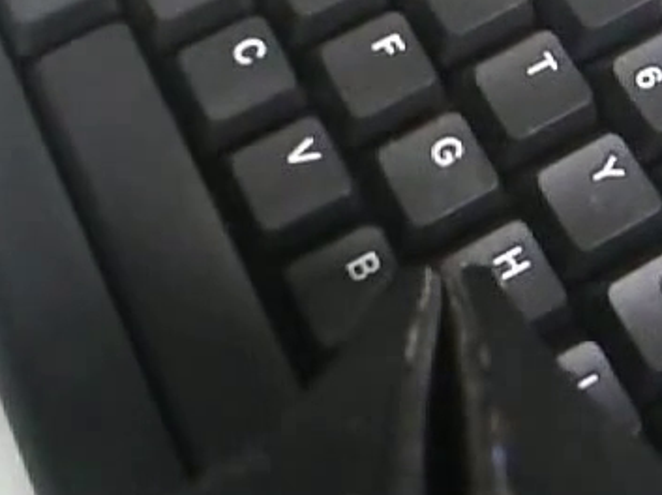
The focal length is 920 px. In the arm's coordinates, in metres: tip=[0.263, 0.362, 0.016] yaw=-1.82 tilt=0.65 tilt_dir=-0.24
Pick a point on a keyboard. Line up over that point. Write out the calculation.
Keyboard: pixel (274, 10)
Going straight down, the gripper lands at: (440, 386)
Gap right in the picture ≈ -0.027 m
Gap up in the picture ≈ 0.056 m
Picture right, in the arm's axes = (cos(yaw), sin(yaw)) = (cos(-1.82), sin(-1.82)) = (-0.247, -0.969)
Picture up, in the arm's axes = (-sin(yaw), cos(yaw)) = (0.969, -0.247)
Move = gap right × picture right + gap up × picture up = -0.027 × (-0.247, -0.969) + 0.056 × (0.969, -0.247) = (0.061, 0.012) m
Goal = tip + move = (0.263, 0.362) + (0.061, 0.012) = (0.324, 0.374) m
Length of the move = √(0.061² + 0.012²) = 0.062 m
Lined up before moving (within 0.02 m)? 0.062 ≥ 0.02, so no
